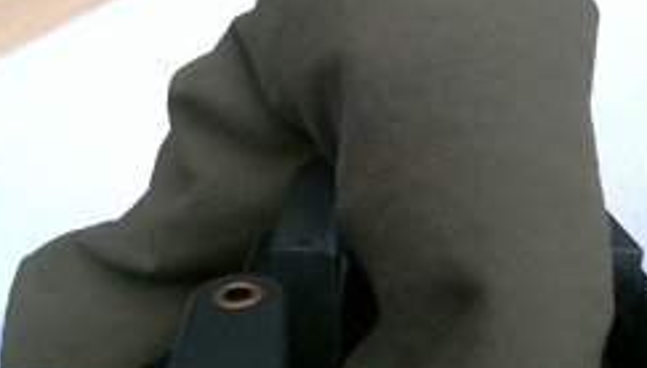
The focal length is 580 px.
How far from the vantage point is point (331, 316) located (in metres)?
0.080

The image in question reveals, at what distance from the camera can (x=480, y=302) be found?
0.064 m

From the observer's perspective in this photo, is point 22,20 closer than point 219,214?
No

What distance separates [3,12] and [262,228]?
0.319m

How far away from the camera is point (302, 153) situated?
0.368ft

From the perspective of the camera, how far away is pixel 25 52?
11.96 inches

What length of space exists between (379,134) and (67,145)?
22.8cm

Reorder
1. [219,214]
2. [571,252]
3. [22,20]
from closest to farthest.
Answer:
[571,252] < [219,214] < [22,20]

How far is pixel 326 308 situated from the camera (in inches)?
3.15

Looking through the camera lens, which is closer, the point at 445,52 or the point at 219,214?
the point at 445,52

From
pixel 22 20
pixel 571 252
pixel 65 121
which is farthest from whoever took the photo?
pixel 22 20

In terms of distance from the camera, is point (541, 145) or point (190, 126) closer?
point (541, 145)

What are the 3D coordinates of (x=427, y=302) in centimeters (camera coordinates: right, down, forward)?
(1.3, 1.4, 6.9)

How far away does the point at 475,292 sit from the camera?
0.064 metres

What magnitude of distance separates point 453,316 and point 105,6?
317mm

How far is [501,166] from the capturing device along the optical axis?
0.067m

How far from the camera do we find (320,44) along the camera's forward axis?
0.086 m

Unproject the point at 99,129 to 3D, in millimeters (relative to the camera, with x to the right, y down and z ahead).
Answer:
(-101, -25, 274)

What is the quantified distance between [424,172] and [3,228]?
219 millimetres

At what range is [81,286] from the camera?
5.26 inches

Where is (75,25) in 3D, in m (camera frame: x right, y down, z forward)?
(-0.131, -0.085, 0.319)
